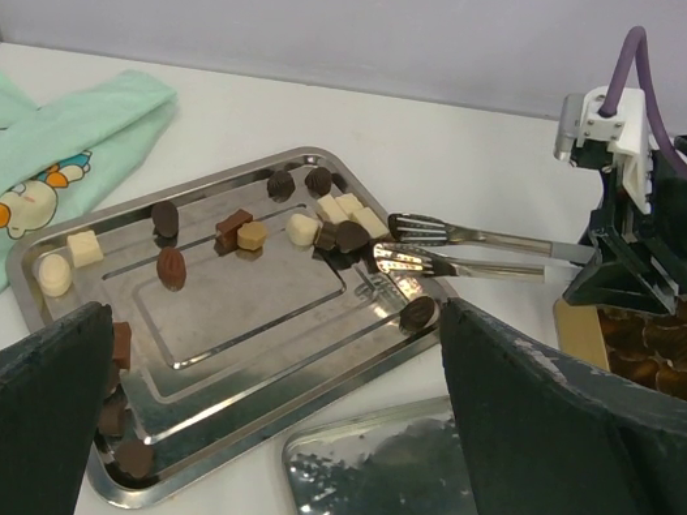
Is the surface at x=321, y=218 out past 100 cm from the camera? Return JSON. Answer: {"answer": false}
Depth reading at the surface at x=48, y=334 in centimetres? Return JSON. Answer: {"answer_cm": 10.9}
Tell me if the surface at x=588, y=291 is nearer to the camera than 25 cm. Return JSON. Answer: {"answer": false}
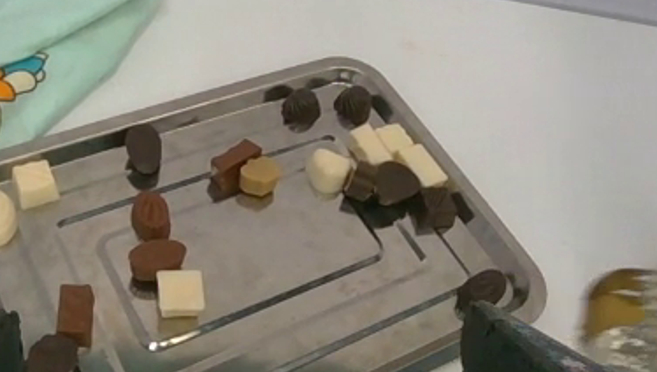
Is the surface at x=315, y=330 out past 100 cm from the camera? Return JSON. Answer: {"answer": false}
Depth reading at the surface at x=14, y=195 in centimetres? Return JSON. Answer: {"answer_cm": 48.0}
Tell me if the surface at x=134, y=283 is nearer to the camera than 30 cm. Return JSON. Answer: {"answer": false}
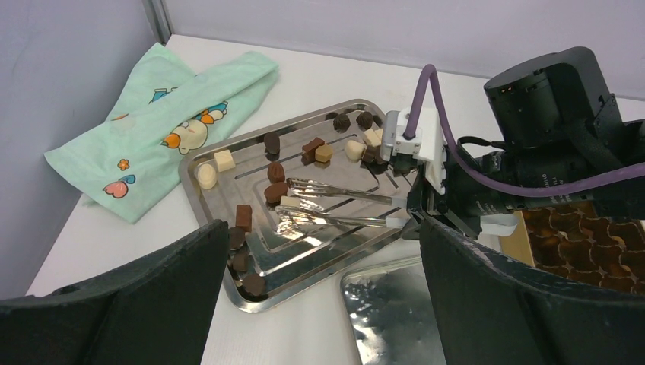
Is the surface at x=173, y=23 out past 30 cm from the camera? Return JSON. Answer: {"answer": true}
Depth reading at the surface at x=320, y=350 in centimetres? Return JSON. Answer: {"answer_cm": 37.1}
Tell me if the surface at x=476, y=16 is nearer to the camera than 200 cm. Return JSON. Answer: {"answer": true}
